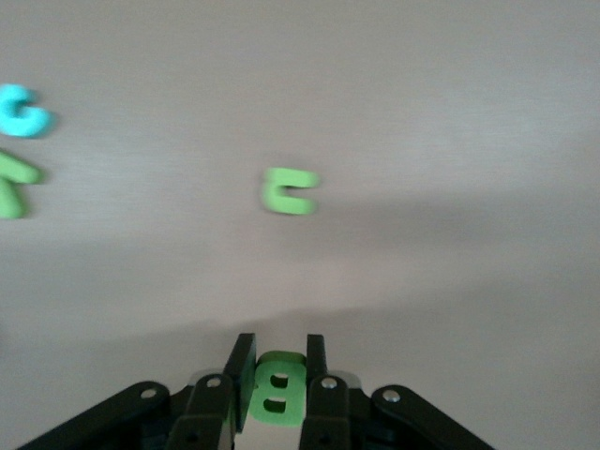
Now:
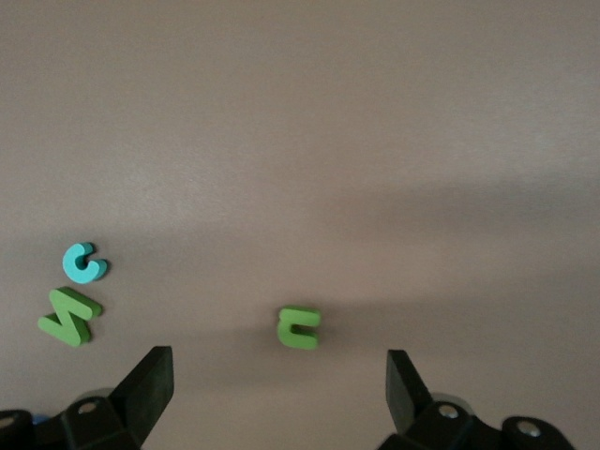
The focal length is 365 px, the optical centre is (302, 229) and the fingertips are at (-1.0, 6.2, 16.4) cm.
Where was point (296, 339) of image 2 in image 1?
[286, 203]
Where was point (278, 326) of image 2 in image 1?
[265, 189]
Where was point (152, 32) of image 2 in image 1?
out of view
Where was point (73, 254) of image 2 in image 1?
[4, 95]
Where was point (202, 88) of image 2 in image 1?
out of view
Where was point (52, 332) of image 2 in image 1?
out of view
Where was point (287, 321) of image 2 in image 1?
[276, 183]
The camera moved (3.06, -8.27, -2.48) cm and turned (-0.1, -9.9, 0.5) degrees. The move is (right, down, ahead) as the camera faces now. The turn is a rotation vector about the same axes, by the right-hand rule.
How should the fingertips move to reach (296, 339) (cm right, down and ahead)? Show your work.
In image 1: (286, 203)
Lens distortion: small
Without the rotation = (286, 203) rotated by (0.1, 9.9, -0.5) degrees = (349, 202)
Disparity in y = 202 - 339 = -137 px
Pixels from centre = 202 - 229 = -27 px
Depth = (focal length * move down - pixels from centre * move ahead) / disparity = (365 * (-8.27) - (-27) * (-2.48)) / (-137) = (-3018.55 - 66.96) / (-137) = -3085.51 / (-137) = 22.5 cm
Right of the camera = (x - centre x) * depth / focal length = (296 - 302) * 22.5 / 365 = -0.4 cm
Down from the camera = (y - centre y) * depth / focal length = (339 - 229) * 22.5 / 365 = 6.8 cm
Offset = (right, down, depth) - fingertips = (-0.4, 6.8, 22.5) - (-1.0, 6.2, 16.4) = (0.6, 0.6, 6.1) cm
Is that point where the fingertips would close? no
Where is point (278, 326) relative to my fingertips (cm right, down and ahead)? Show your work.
In image 1: (265, 189)
Lens distortion: small
Without the rotation = (265, 189) rotated by (0.1, 9.9, -0.5) degrees = (328, 189)
Disparity in y = 189 - 326 = -137 px
Pixels from centre = 189 - 229 = -40 px
Depth = (focal length * move down - pixels from centre * move ahead) / disparity = (365 * (-8.27) - (-40) * (-2.48)) / (-137) = (-3018.55 - 99.2) / (-137) = -3117.75 / (-137) = 22.8 cm
Right of the camera = (x - centre x) * depth / focal length = (278 - 302) * 22.8 / 365 = -1.5 cm
Down from the camera = (y - centre y) * depth / focal length = (326 - 229) * 22.8 / 365 = 6.1 cm
Offset = (right, down, depth) - fingertips = (-1.5, 6.1, 22.8) - (-1.0, 6.2, 16.4) = (-0.5, -0.1, 6.4) cm
Is that point where the fingertips would close? no
